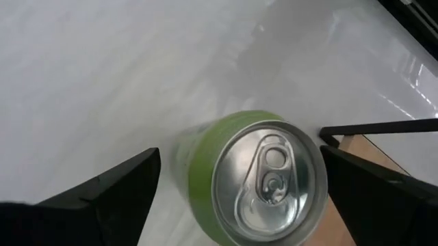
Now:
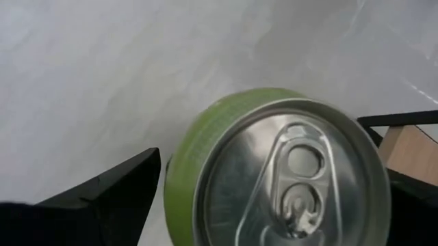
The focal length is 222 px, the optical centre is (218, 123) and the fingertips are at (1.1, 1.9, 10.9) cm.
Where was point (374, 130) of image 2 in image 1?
[334, 137]
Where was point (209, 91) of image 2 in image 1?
[198, 104]
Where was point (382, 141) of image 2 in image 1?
[339, 145]
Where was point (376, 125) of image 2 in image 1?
[335, 134]
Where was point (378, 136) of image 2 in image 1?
[337, 141]
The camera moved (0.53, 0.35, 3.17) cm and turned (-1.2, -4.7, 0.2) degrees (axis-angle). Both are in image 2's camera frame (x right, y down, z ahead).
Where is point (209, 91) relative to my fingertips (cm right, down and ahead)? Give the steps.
Same point in image 1: (198, 104)
Lens distortion: small
Without the rotation = (198, 104) rotated by (1.2, 4.7, -0.2) degrees = (216, 99)
Disparity in y = 99 - 91 = 8 px, too small to triangulate
Depth ≈ 18.0 cm
Right of the camera = (x - centre x) · depth / focal length = (209 - 218) · 18.0 / 222 = -0.7 cm
Down from the camera = (y - centre y) · depth / focal length = (91 - 123) · 18.0 / 222 = -2.6 cm
From the fingertips = (right, down, depth) - fingertips = (-0.7, -2.6, 18.0) - (1.1, 1.9, 10.9) = (-1.8, -4.5, 7.1) cm
Would closing now pinch that exact spot? no
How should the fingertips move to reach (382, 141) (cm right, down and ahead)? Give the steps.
Same point in image 1: (339, 145)
Lens distortion: small, but the point shifts too little to triangulate reliably
Depth ≈ 16.9 cm
Right of the camera = (x - centre x) · depth / focal length = (382 - 218) · 16.9 / 222 = 12.5 cm
Down from the camera = (y - centre y) · depth / focal length = (141 - 123) · 16.9 / 222 = 1.4 cm
From the fingertips = (right, down, depth) - fingertips = (12.5, 1.4, 16.9) - (1.1, 1.9, 10.9) = (11.4, -0.5, 6.0) cm
Would closing now pinch that exact spot? no
